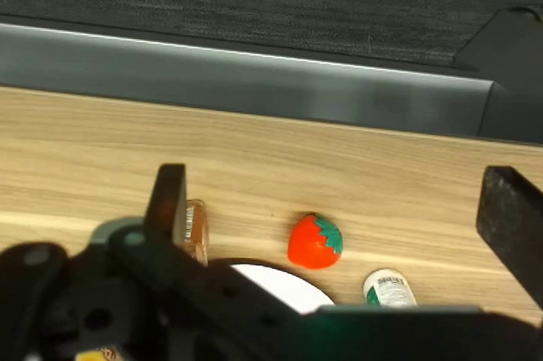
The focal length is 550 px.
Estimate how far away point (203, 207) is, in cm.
49.8
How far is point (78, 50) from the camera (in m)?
1.33
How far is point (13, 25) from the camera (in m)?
1.32
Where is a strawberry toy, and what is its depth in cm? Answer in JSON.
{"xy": [313, 239], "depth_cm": 46.6}
